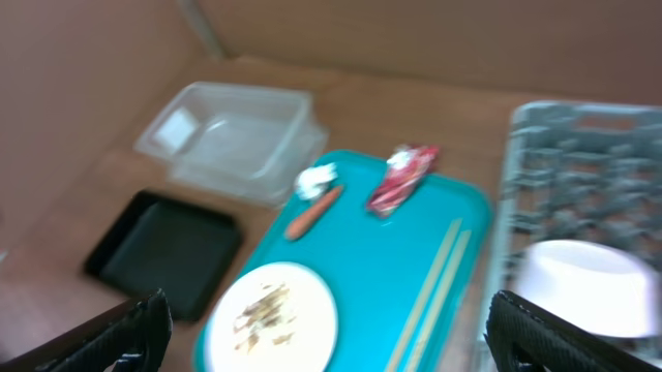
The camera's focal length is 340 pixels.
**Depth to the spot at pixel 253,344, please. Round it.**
0.46m

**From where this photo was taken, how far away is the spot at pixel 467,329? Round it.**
0.41m

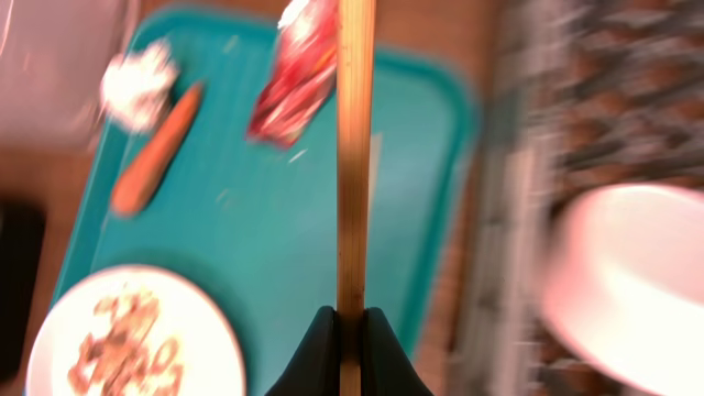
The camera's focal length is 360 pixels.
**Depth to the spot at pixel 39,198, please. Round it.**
0.32m

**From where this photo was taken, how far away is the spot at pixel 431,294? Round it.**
0.27m

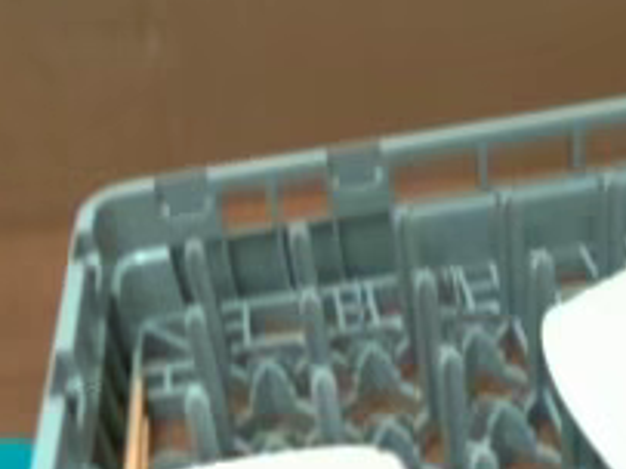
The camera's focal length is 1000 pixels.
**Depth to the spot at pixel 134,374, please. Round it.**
0.54m

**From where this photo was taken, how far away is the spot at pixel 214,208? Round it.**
0.54m

